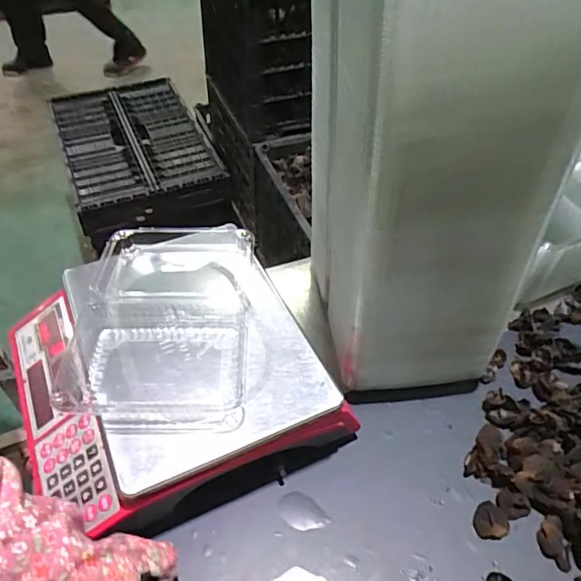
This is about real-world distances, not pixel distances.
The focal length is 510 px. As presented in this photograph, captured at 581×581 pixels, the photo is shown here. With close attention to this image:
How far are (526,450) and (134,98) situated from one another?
5.344 feet

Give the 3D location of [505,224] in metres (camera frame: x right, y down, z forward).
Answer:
(0.180, -0.055, 0.428)

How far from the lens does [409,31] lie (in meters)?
0.313

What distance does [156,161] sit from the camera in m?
1.491

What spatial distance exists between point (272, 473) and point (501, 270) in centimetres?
31.2

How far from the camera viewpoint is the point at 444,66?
0.336 m

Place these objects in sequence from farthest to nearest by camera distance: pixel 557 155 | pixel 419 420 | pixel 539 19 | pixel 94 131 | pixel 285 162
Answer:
pixel 94 131 → pixel 285 162 → pixel 419 420 → pixel 557 155 → pixel 539 19

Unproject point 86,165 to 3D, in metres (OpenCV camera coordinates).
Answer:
(-0.601, -0.368, 1.492)

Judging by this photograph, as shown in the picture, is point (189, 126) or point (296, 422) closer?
point (296, 422)

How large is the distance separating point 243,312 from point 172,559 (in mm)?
251

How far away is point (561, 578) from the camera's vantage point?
484mm

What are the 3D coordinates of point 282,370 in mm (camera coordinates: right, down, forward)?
(-9, 82, 513)

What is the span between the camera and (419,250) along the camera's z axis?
17.64 inches

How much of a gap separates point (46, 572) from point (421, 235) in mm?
386

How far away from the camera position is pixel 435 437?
0.585 metres

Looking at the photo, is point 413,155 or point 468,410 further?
point 468,410

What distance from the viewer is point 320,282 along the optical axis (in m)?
0.672

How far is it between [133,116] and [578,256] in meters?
1.481

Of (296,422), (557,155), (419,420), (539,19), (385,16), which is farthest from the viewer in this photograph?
(419,420)

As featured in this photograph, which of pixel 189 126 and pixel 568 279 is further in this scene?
pixel 189 126

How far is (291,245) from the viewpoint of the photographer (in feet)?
3.829

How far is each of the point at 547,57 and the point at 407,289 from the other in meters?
0.223

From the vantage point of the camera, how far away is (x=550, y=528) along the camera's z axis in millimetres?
507
